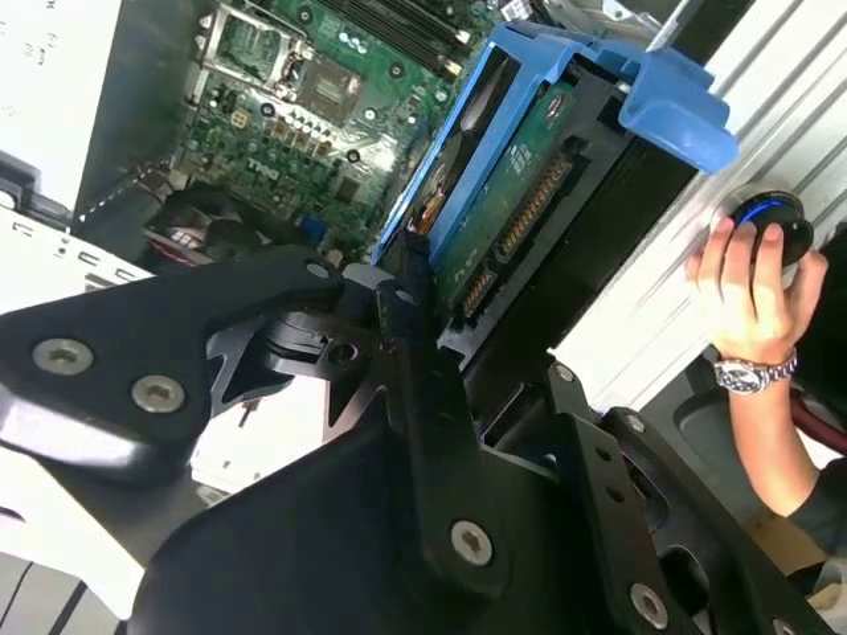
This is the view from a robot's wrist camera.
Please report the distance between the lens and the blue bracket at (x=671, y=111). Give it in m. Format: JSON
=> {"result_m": 0.093}
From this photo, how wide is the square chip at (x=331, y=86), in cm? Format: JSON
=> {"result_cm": 4.2}
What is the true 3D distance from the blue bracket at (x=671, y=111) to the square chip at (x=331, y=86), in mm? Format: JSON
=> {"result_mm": 354}
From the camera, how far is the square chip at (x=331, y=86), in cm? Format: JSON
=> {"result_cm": 39.9}
